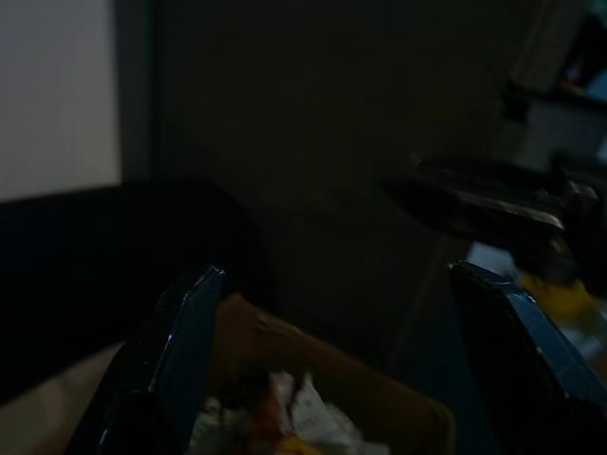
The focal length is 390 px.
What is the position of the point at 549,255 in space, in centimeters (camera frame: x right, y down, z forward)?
(8.0, 1.0, 12.5)

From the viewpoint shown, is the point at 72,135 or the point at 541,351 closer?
the point at 541,351

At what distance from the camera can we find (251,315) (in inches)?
19.56

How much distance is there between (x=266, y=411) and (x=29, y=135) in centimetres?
37.4

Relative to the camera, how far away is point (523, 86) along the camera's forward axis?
51.0 centimetres

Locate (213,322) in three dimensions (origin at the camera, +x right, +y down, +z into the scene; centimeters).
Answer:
(-2.4, 2.6, 10.1)

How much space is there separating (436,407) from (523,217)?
0.374 meters

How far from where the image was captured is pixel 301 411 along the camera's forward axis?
41.8 cm

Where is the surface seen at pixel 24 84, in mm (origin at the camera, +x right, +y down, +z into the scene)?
(-277, -138, 375)

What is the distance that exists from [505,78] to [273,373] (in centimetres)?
48.1

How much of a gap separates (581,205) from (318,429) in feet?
1.208

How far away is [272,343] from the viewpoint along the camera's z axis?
0.487m

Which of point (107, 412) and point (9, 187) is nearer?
point (107, 412)

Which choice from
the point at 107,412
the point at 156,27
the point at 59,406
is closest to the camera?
the point at 107,412

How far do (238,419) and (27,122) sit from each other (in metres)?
0.388

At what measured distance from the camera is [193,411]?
0.267ft

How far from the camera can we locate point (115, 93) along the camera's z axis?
0.400m

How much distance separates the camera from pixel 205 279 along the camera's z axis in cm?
9.5

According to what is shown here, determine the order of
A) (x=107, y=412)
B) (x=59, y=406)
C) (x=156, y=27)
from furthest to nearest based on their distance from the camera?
(x=156, y=27), (x=59, y=406), (x=107, y=412)

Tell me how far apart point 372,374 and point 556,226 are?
37.6 cm

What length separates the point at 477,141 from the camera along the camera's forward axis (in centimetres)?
52.8

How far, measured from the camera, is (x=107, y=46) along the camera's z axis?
377 millimetres

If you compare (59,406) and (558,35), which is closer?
(59,406)
